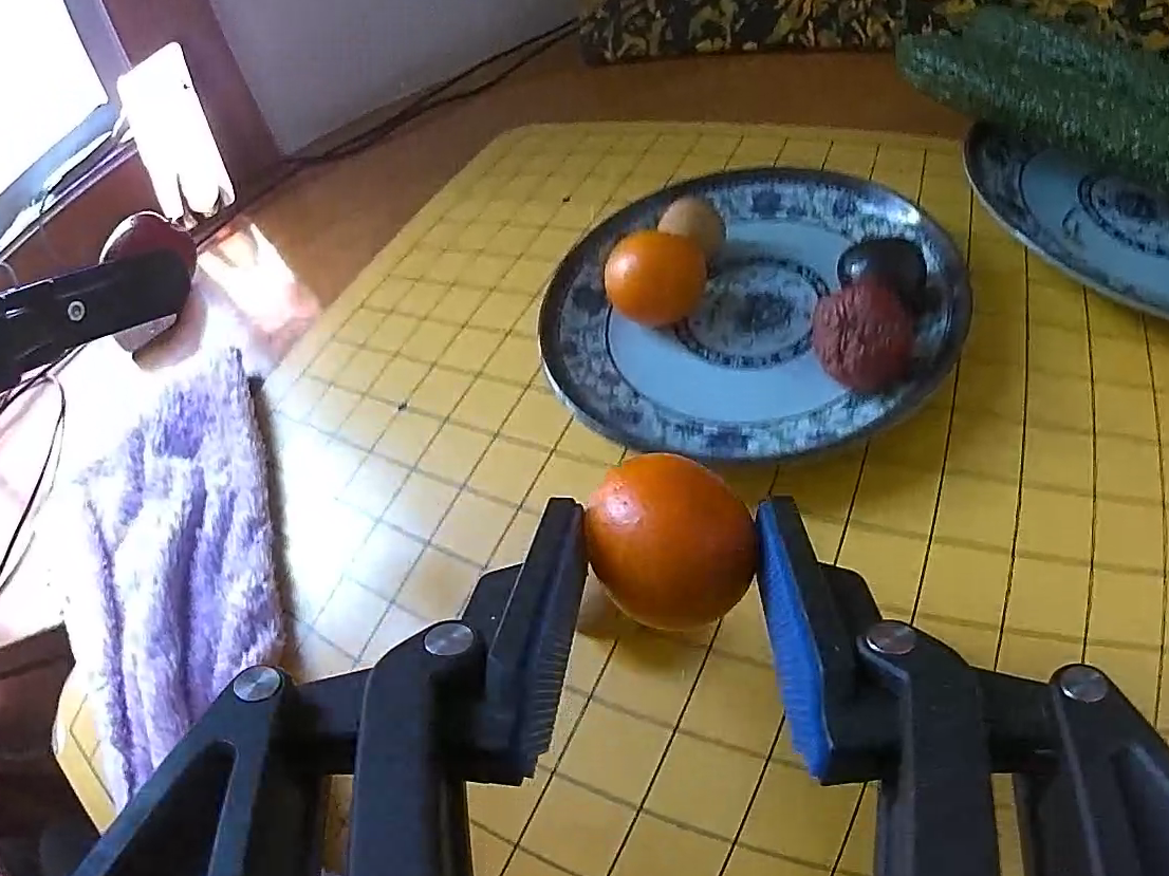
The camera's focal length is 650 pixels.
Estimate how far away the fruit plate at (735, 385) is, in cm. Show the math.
Actual size ~ 14.6 cm
Opposite edges: (540, 314), (970, 314)
Size in the image = 970 - 540 = 430 px
Depth = focal length * actual size / size in the image = 650 * 14.6 / 430 = 22.1 cm
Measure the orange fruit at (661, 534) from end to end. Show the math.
Actual size ~ 3.3 cm
Opposite edges: (607, 474), (729, 609)
Size in the image = sqrt((729 - 607)**2 + (609 - 474)**2) = 182 px
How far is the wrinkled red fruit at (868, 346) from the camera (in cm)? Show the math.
Actual size ~ 3.1 cm
Opposite edges: (839, 290), (889, 386)
Size in the image = sqrt((889 - 839)**2 + (386 - 290)**2) = 108 px
Depth = focal length * actual size / size in the image = 650 * 3.1 / 108 = 18.7 cm
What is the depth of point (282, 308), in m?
0.308
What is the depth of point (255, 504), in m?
0.197
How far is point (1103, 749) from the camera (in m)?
0.051
